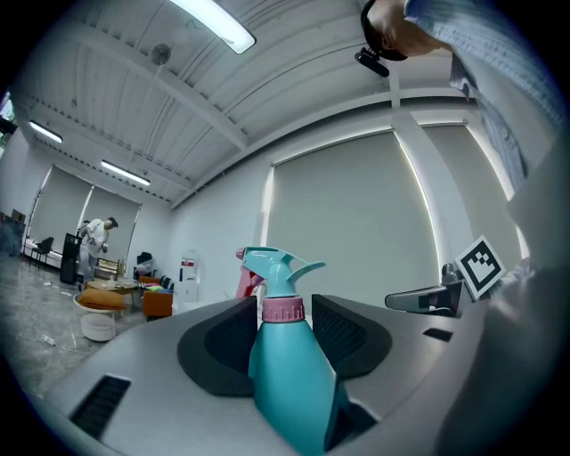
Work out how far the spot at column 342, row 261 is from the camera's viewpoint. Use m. 1.013
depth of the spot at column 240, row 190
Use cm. 179.4
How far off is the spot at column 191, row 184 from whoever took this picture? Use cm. 271.0
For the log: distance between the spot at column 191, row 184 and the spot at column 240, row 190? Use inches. 74.7
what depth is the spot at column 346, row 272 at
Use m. 0.971
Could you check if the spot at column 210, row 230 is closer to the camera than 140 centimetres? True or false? False
